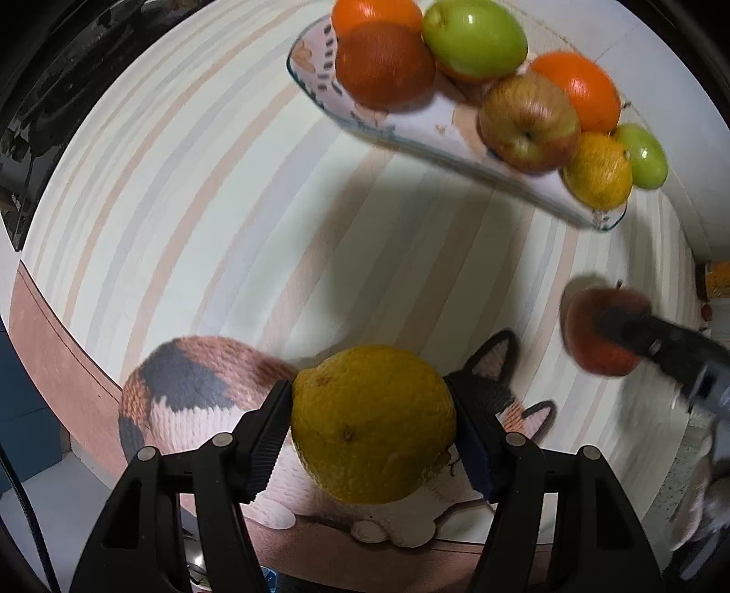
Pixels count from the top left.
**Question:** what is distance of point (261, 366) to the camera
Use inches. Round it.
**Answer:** I'd say 5 inches.

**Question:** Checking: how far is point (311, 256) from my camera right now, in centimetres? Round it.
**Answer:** 14 centimetres from the camera.

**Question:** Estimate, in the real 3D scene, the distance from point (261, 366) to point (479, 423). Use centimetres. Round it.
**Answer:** About 11 centimetres, straight-line.

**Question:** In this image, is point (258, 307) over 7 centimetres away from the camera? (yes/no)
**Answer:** Yes.

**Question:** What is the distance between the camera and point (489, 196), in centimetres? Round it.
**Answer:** It's roughly 16 centimetres from the lens.

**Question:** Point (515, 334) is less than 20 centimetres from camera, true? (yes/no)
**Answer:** Yes.

